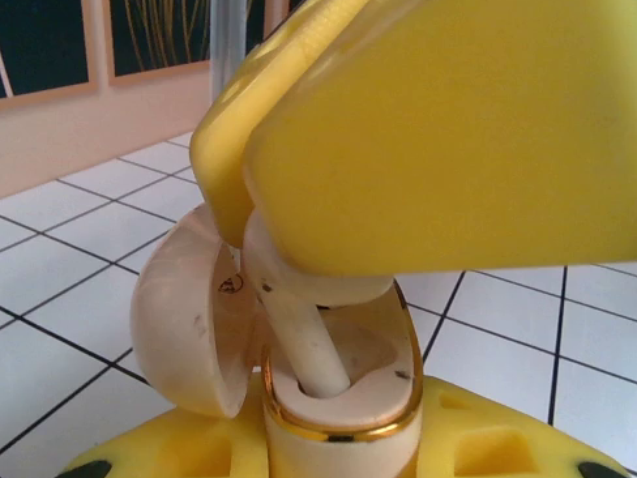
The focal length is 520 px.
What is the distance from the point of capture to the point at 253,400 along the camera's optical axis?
77 mm

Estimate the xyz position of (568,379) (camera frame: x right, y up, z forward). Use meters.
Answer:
(0.202, -0.113, 0.416)

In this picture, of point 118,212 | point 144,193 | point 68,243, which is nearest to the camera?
point 68,243

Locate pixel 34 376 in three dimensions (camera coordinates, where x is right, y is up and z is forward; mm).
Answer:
(-199, -96, 366)

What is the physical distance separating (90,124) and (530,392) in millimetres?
598

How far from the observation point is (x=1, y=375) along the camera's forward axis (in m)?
0.36

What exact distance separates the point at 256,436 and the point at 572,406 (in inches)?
15.37

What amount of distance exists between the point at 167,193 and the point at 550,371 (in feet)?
1.53

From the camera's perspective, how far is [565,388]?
406mm

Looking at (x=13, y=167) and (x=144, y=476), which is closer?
(x=144, y=476)

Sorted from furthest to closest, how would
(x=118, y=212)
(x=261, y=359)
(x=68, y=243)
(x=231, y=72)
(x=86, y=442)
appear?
(x=231, y=72), (x=118, y=212), (x=68, y=243), (x=86, y=442), (x=261, y=359)

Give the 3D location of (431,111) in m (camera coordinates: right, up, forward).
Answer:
(0.009, 0.011, 0.042)

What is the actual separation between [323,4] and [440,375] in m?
0.37

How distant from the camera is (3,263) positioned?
481 millimetres

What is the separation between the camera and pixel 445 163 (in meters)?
0.04

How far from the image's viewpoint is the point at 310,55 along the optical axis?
68 mm

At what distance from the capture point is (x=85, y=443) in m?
0.32

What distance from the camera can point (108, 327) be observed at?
0.42 metres

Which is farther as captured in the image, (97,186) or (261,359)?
(97,186)

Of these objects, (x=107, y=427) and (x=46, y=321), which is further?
(x=46, y=321)

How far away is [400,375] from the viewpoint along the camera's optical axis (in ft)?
0.23

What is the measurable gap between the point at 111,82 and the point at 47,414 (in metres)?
0.48

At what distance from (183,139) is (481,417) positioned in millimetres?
807
